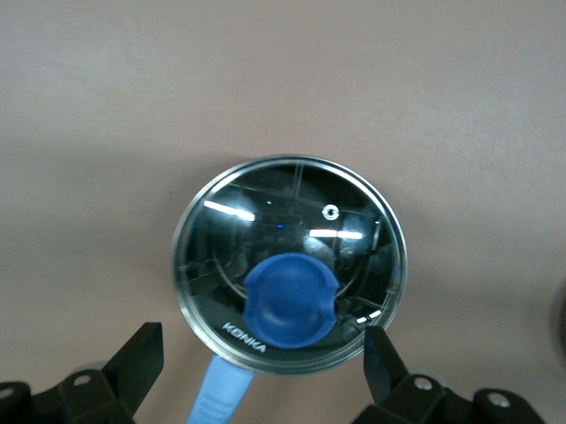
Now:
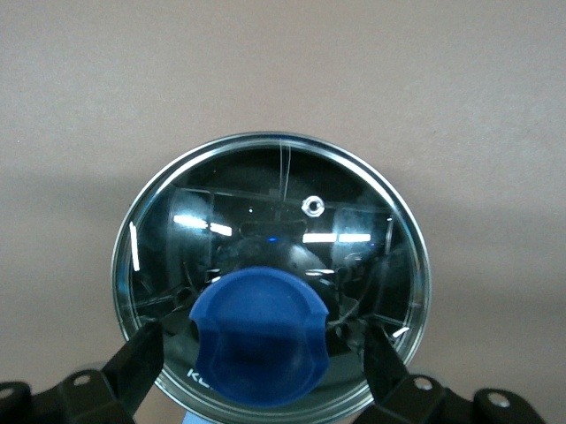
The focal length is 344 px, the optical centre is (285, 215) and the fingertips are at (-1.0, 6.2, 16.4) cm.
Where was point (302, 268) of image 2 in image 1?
[318, 255]
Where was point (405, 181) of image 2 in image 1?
[394, 194]
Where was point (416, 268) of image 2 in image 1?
[397, 263]
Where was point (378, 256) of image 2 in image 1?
[367, 251]
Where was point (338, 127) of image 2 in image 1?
[346, 146]
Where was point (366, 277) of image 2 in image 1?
[355, 267]
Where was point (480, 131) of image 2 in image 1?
[456, 160]
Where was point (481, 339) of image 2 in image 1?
[438, 322]
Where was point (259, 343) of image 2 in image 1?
[289, 304]
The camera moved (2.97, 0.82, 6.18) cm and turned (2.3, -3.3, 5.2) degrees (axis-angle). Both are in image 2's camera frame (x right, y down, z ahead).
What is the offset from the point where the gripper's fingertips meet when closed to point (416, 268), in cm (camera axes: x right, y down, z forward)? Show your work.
Same point in image 1: (397, 263)
Lens distortion: small
Without the rotation = (397, 263) rotated by (-2.3, 3.3, -5.2) degrees = (425, 267)
Parallax in x = 425 - 416 = 9 px, too small to triangulate
Estimated depth ≈ 17.6 cm
Right of the camera = (x - centre x) * depth / focal length = (416 - 285) * 17.6 / 344 = 6.7 cm
Down from the camera = (y - centre y) * depth / focal length = (268 - 215) * 17.6 / 344 = 2.7 cm
From the fingertips = (right, down, depth) - fingertips = (6.7, 2.7, 17.6) - (-1.0, 6.2, 16.4) = (7.7, -3.5, 1.2) cm
Is that point where the fingertips would close? no
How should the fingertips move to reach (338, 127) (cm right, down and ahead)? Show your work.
Same point in image 1: (346, 146)
Lens distortion: small
Without the rotation = (346, 146) rotated by (-2.3, 3.3, -5.2) degrees = (360, 153)
Parallax in y = 153 - 127 = 26 px
Pixels from centre = 153 - 215 = -62 px
Depth = (focal length * move down - pixels from centre * move ahead) / parallax = (344 * 0.82 - (-62) * 6.18) / 26 = (282.08 - (-383.16)) / 26 = 665.24 / 26 = 25.6 cm
Right of the camera = (x - centre x) * depth / focal length = (338 - 285) * 25.6 / 344 = 3.9 cm
Down from the camera = (y - centre y) * depth / focal length = (127 - 215) * 25.6 / 344 = -6.5 cm
From the fingertips = (right, down, depth) - fingertips = (3.9, -6.5, 25.6) - (-1.0, 6.2, 16.4) = (4.9, -12.7, 9.2) cm
Is that point where the fingertips would close? no
